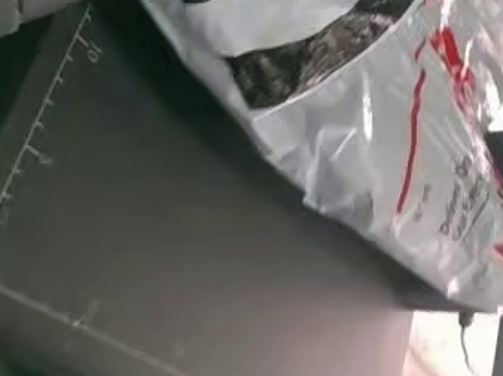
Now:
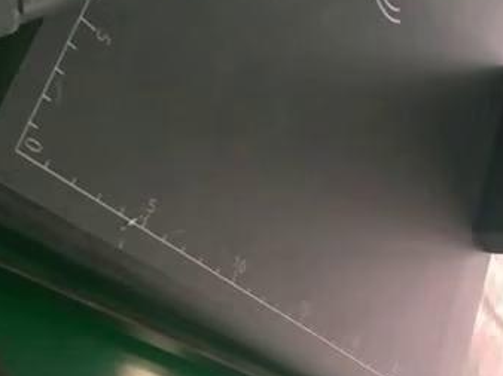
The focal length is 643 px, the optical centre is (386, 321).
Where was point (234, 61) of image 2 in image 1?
[167, 166]
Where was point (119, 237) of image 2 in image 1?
[64, 337]
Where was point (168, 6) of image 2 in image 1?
[106, 125]
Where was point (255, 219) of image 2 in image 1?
[190, 306]
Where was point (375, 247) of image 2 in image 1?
[304, 318]
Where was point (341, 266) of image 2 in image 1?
[273, 340]
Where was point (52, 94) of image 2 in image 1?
[0, 217]
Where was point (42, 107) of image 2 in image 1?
out of view
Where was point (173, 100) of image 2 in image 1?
[112, 208]
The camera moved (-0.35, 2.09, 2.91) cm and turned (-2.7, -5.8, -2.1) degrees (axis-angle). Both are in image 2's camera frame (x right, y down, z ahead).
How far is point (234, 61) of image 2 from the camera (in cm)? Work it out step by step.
In image 1: (167, 166)
Lens distortion: small
Corrected for the turn = (167, 166) rotated by (2.7, 5.8, 2.1) degrees = (241, 132)
Shift in y = 132 - 61 = 71 px
Pixels from centre = 132 - 321 = -189 px
Depth = (focal length * move down - pixels from centre * move ahead) / shift = (643 * 2.09 - (-189) * 2.91) / 71 = (1343.87 - (-549.99)) / 71 = 1893.86 / 71 = 26.7 cm
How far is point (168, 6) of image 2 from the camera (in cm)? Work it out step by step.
In image 1: (106, 125)
Lens distortion: small
Corrected for the turn = (106, 125) rotated by (2.7, 5.8, 2.1) degrees = (184, 91)
Shift in y = 91 - 6 = 85 px
Pixels from centre = 91 - 321 = -230 px
Depth = (focal length * move down - pixels from centre * move ahead) / shift = (643 * 2.09 - (-230) * 2.91) / 85 = (1343.87 - (-669.3)) / 85 = 2013.17 / 85 = 23.7 cm
